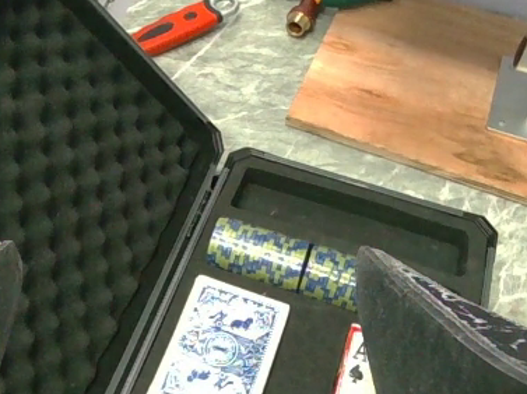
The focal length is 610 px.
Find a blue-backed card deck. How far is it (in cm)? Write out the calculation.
Location: (221, 351)
Endpoints: (172, 337), (267, 373)
Size in the image = sqrt((267 - 172)**2 + (373 - 337)**2) = 102 px
Actual size ~ 6.5 cm
Depth = focal length * actual size / size in the image = 610 * 6.5 / 102 = 38.9 cm
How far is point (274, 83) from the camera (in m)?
0.59
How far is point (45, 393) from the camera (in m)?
0.36
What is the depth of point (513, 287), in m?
0.47
